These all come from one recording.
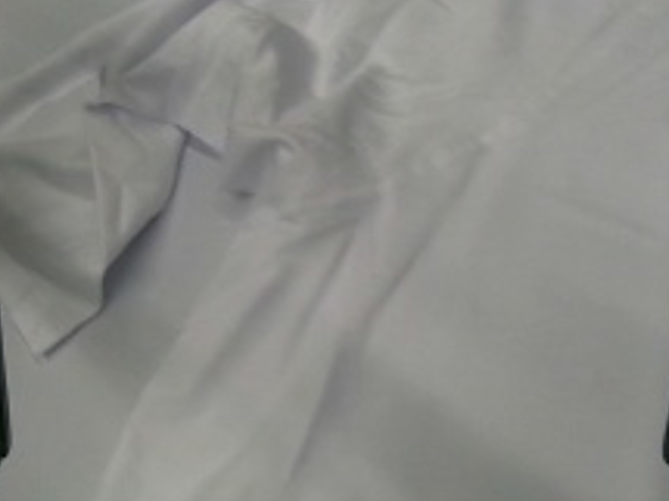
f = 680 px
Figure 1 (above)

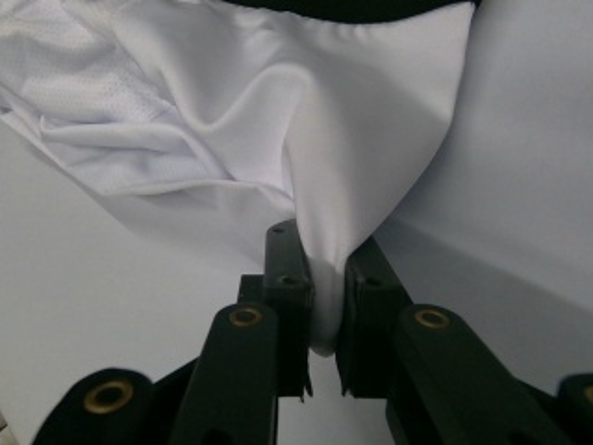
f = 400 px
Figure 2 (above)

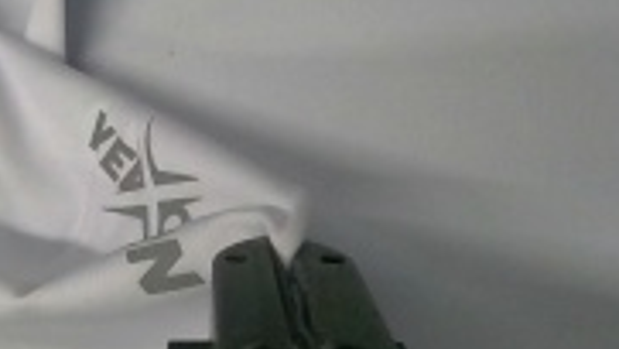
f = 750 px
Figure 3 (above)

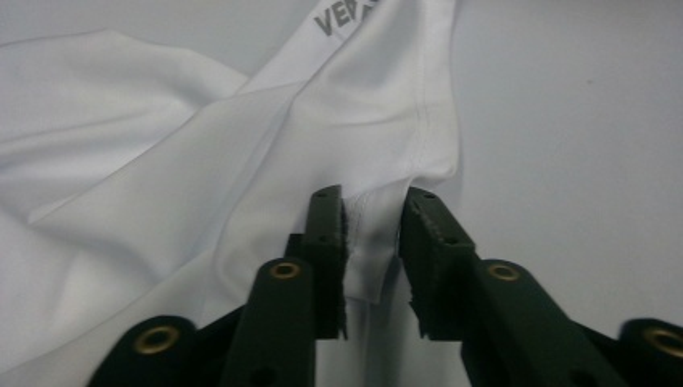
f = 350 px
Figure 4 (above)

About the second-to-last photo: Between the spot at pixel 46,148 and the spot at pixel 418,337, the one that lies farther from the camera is the spot at pixel 46,148.
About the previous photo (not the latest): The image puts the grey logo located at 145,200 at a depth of 5.9 in.
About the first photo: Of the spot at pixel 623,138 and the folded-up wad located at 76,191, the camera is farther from the folded-up wad located at 76,191.
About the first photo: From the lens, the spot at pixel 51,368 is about 9.9 in away.
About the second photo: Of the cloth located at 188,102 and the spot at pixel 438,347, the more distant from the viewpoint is the cloth located at 188,102.
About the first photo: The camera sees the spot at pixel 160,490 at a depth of 8.4 in.
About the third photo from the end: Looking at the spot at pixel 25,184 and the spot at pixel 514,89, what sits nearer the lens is the spot at pixel 514,89.
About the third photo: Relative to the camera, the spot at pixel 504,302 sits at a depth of 4.4 in.
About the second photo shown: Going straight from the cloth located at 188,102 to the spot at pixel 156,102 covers 1.6 in.
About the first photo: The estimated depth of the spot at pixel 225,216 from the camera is 10.6 in.
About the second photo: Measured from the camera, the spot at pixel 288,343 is 2.9 in away.
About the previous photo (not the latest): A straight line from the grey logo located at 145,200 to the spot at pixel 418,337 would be 2.5 in long.
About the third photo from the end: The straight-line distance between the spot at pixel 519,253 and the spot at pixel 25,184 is 9.4 in.
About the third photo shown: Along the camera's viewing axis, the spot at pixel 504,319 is 4.4 in out.
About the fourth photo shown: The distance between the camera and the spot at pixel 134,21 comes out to 6.9 in.
